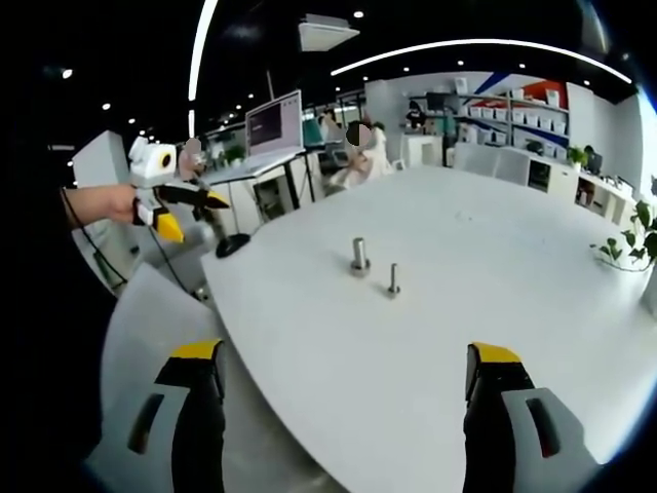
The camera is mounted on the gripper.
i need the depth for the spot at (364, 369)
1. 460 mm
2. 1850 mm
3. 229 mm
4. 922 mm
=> 3
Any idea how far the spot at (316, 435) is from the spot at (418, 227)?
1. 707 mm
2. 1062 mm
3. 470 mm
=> 3
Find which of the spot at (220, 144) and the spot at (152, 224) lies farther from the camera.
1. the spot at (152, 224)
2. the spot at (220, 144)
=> 2
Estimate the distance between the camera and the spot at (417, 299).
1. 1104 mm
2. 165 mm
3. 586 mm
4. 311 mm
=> 4
